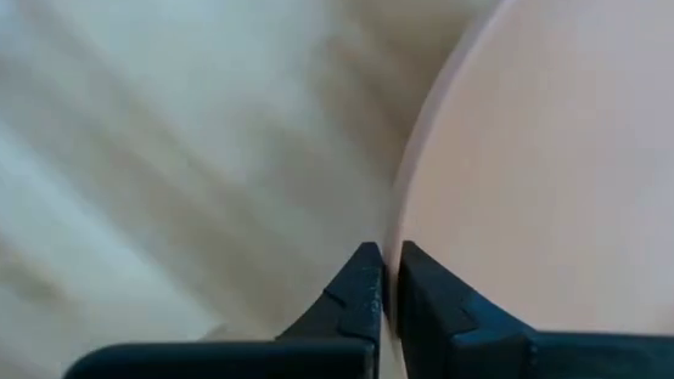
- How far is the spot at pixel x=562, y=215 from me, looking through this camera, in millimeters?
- Approx. 137mm
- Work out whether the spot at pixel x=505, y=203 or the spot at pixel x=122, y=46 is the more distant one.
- The spot at pixel x=122, y=46
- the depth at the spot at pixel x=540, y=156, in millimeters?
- Approx. 126mm
